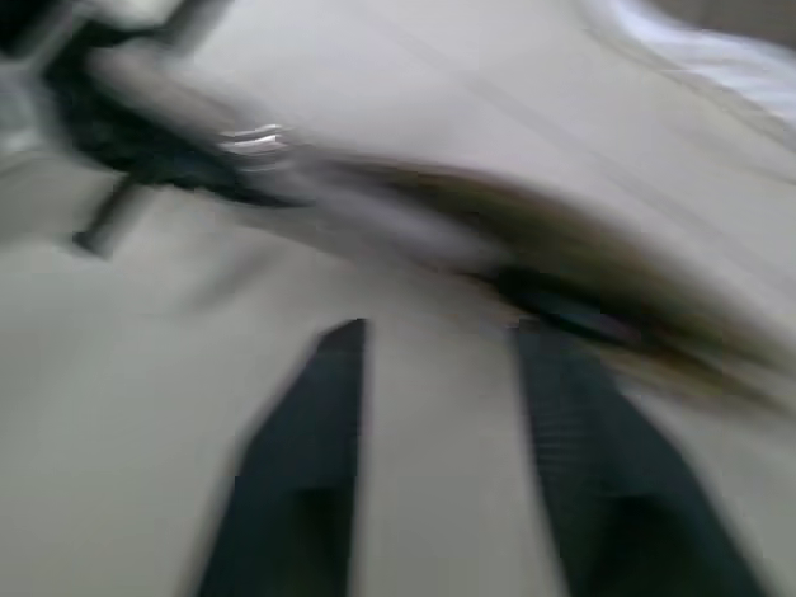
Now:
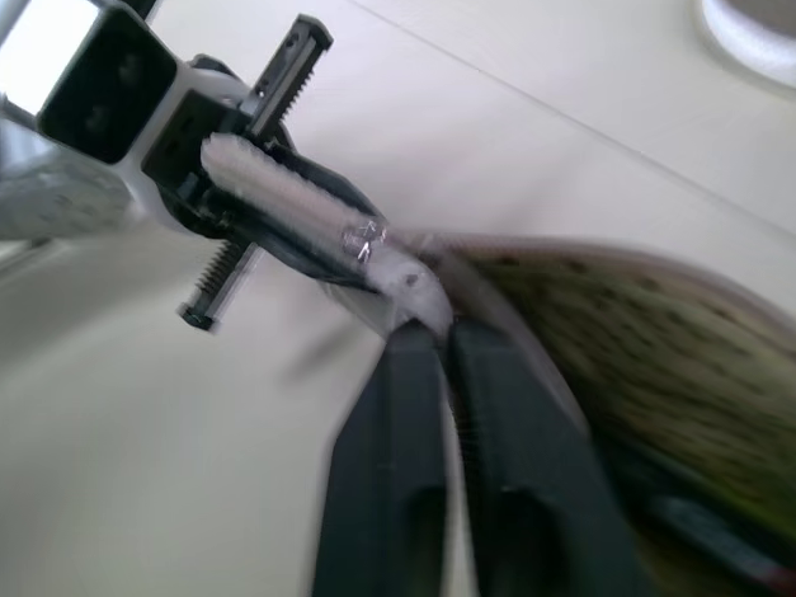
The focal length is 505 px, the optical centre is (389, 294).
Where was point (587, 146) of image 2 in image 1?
[495, 109]
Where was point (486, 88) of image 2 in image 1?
[403, 49]
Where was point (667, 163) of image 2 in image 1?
[567, 127]
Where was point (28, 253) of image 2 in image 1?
out of view
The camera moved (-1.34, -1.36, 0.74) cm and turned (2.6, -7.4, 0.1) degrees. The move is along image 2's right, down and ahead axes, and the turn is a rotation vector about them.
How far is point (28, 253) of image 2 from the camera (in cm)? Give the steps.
Match in image 1: out of view, so can't triangulate
Depth by eye ≈ 29.3 cm
